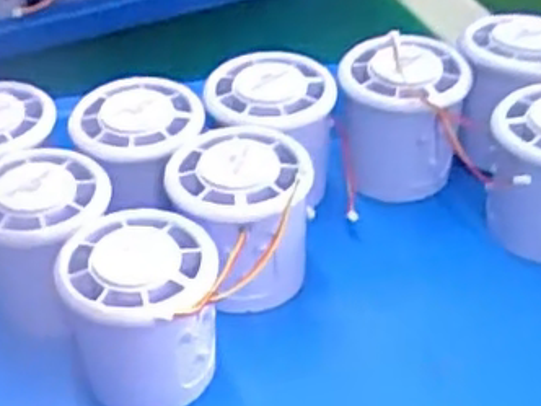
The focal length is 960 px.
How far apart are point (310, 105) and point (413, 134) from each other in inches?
1.88

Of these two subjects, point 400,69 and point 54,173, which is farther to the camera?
point 400,69

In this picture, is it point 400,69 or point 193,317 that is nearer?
point 193,317

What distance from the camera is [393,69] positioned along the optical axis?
418mm

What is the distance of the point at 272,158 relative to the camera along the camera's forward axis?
1.226 ft

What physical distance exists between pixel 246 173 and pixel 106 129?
0.214 ft

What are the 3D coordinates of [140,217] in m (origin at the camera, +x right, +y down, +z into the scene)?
(-0.048, 0.005, 0.352)

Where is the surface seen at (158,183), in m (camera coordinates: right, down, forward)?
(-0.043, -0.008, 0.370)

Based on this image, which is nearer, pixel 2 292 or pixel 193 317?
pixel 193 317

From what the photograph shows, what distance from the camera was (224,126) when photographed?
0.396 metres

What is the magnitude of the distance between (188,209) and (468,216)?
135 millimetres

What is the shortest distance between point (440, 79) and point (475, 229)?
66 millimetres

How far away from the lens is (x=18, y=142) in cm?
38.9

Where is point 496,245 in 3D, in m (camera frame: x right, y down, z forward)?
(0.094, 0.018, 0.408)

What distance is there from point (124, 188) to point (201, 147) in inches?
1.38

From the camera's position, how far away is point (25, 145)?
0.388 metres

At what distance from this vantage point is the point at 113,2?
547 millimetres

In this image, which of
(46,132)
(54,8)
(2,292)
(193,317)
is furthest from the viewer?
(54,8)

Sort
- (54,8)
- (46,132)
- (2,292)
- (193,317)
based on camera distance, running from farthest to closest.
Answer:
(54,8)
(46,132)
(2,292)
(193,317)

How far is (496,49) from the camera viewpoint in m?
0.429

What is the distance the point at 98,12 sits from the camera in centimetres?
54.6

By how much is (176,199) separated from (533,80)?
161 mm

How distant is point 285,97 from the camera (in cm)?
41.4
